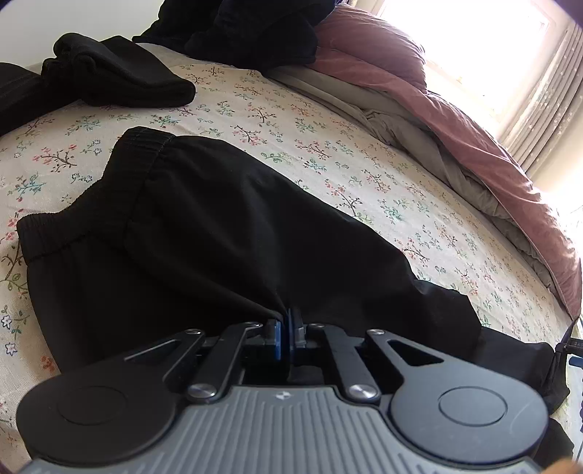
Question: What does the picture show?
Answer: A gripper's view of black clothing lying on a white floral sheet, with more dark fabric and a pink cover in the background.

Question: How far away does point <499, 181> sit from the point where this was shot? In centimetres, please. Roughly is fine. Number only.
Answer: 55

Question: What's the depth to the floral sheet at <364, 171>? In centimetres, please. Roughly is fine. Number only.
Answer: 42

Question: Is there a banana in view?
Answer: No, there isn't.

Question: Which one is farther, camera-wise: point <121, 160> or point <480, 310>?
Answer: point <480, 310>

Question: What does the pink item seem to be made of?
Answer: Fabric.

